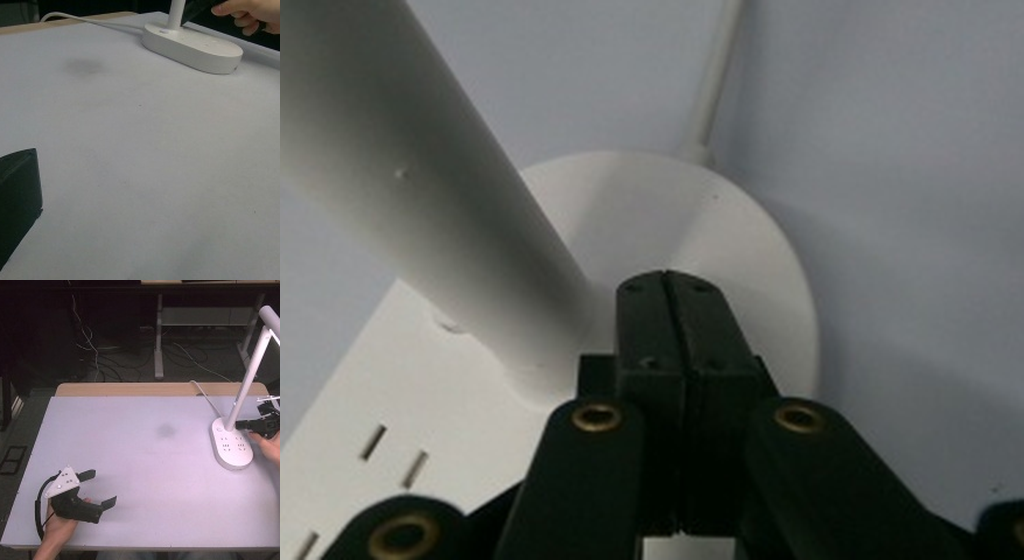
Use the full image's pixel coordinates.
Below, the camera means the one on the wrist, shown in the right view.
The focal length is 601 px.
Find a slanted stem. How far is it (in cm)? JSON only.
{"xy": [336, 123], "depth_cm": 5.4}
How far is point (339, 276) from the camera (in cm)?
18.8
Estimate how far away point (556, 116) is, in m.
0.192
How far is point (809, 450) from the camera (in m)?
0.062
